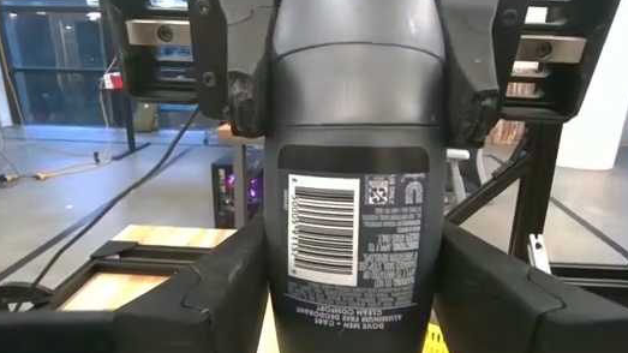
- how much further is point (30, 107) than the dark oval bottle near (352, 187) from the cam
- 473.8 cm
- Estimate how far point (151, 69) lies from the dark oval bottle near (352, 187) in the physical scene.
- 12.2 cm
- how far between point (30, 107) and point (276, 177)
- 596.2 cm
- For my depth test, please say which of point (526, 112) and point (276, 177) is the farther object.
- point (526, 112)
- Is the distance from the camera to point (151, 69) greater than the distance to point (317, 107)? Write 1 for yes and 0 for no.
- 1
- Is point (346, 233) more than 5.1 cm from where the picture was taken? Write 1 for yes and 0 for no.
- 1
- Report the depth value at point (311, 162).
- 7.9 cm
